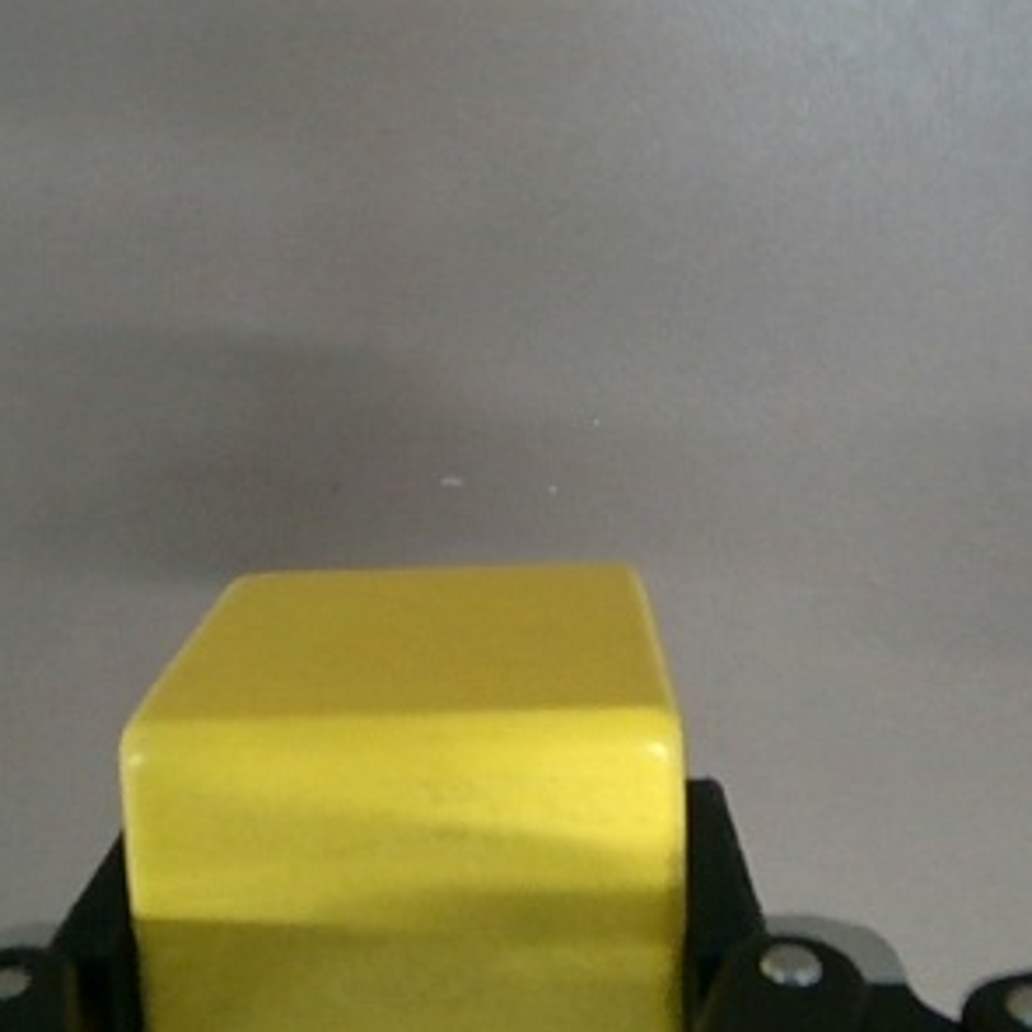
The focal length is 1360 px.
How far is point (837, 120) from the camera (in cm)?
27.7
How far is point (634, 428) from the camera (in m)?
0.29
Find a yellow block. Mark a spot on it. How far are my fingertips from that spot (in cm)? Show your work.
Where the fingertips would meet: pixel (433, 844), depth ~ 16.4 cm
Yellow block: pixel (411, 781), depth ~ 11.9 cm
Ahead = object depth - fingertip depth = 11.9 - 16.4 = -4.5 cm
Right of the fingertips ~ 0.1 cm
Down from the fingertips ~ -2.2 cm
Total distance = sqrt(ahead**2 + right**2 + down**2) = sqrt((-4.5)**2 + 0.1**2 + (-2.2)**2) = 5.0 cm
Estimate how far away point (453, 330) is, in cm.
28.9
